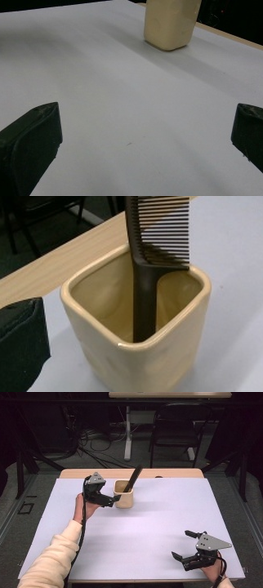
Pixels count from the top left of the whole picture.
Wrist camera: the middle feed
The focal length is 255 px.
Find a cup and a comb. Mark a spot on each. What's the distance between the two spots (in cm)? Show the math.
Cup: pixel (139, 358), depth: about 14.5 cm
Comb: pixel (159, 218), depth: about 18.1 cm
Offset across the image: about 9.3 cm
Depth offset = 18.1 - 14.5 = 3.6 cm
Distance = sqrt(offset across the image^2 + depth offset^2) = sqrt(9.3^2 + 3.6^2) = 10.0 cm
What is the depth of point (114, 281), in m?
0.210
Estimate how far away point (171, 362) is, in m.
0.179
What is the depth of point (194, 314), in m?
0.163
